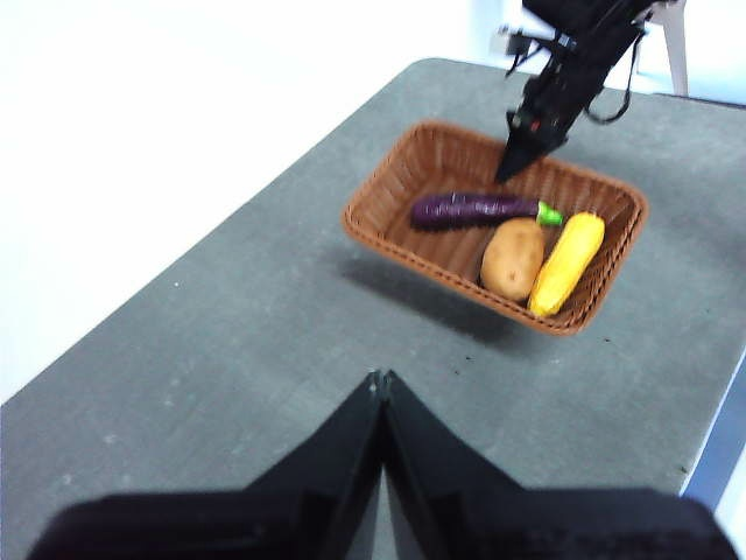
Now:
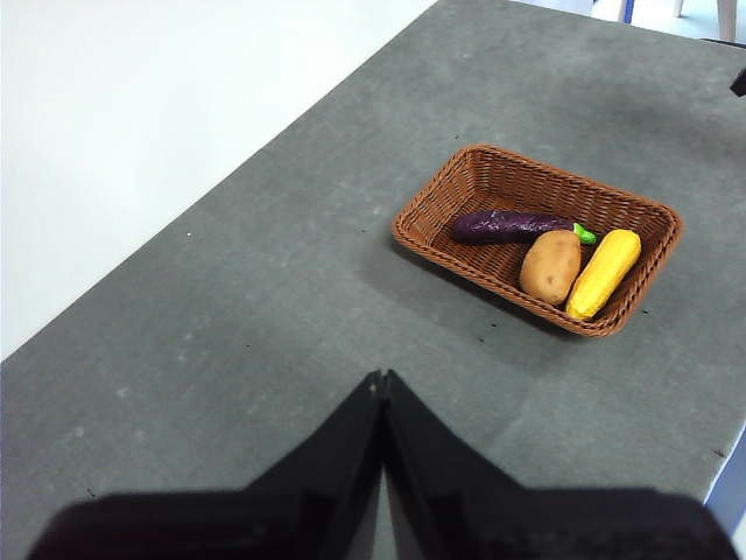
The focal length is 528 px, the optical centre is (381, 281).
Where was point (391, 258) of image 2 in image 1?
[369, 299]
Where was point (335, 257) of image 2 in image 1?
[316, 300]
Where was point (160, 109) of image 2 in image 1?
[150, 168]
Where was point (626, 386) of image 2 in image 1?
[593, 410]
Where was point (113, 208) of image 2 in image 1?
[104, 261]
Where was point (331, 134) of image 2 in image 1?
[312, 187]
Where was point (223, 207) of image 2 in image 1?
[209, 257]
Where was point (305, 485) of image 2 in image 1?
on the gripper
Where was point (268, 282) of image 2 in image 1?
[253, 327]
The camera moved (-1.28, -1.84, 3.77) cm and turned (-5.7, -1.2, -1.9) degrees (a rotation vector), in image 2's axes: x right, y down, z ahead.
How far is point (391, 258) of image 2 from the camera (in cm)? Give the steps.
In image 1: (369, 299)
Lens distortion: small
With the camera's turn undone = (369, 299) rotated by (5.7, 1.2, 1.9) degrees = (380, 246)
Shift in y = 246 - 258 = -12 px
Pixels from centre = 246 - 281 = -35 px
Depth = (focal length · move down - pixels from centre · move ahead) / shift = (528 · (-1.84) - (-35) · 3.77) / (-12) = (-971.52 - (-131.95)) / (-12) = -839.57 / (-12) = 70.0 cm
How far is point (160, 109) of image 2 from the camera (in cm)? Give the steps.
In image 1: (150, 168)
Lens distortion: small
With the camera's turn undone = (150, 168) rotated by (5.7, 1.2, 1.9) degrees = (162, 105)
Shift in y = 105 - 109 = -4 px, too small to triangulate
Depth by eye ≈ 75.3 cm
